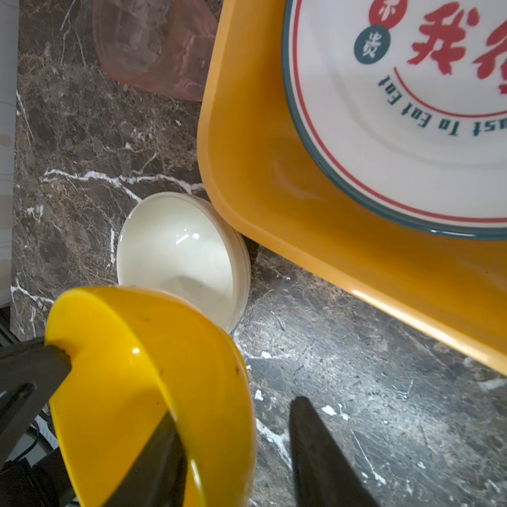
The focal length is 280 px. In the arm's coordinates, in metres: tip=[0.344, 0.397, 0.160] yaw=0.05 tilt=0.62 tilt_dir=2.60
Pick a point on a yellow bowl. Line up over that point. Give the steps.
Yellow bowl: at (154, 360)
Spot straight below the gripper: (237, 413)
Offset right in the picture ≈ -0.013 m
Offset up in the picture ≈ 0.024 m
Picture right, in the arm's axes = (cos(yaw), sin(yaw)) = (cos(0.05), sin(0.05)) = (0.999, 0.050)
Picture up, in the arm's axes = (-sin(yaw), cos(yaw)) = (-0.050, 0.999)
Move = offset right × picture right + offset up × picture up = -0.013 × (0.999, 0.050) + 0.024 × (-0.050, 0.999) = (-0.014, 0.023) m
Goal = tip + move = (0.344, 0.397) + (-0.014, 0.023) = (0.330, 0.420) m
Distance to move = √((-0.014)² + 0.023²) = 0.027 m
Lined up already (within 0.02 m)? 0.027 ≥ 0.02, so no
